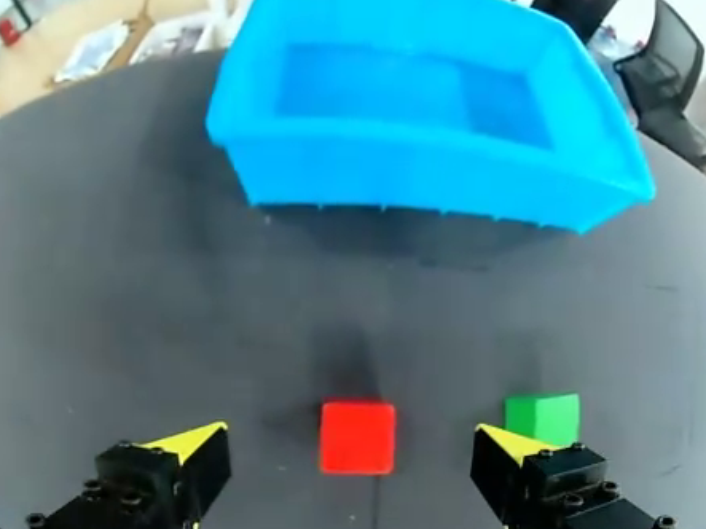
Wedging a spacer between the green cube at x=541, y=418 and the red cube at x=356, y=438, should it be placed just left or right of the red cube at x=356, y=438 in the image?
=> right
Suppose a toss meant for the green cube at x=541, y=418 hit the red cube at x=356, y=438 instead. Did it go wide to the right or left of the target, as seen by the camera?
=> left
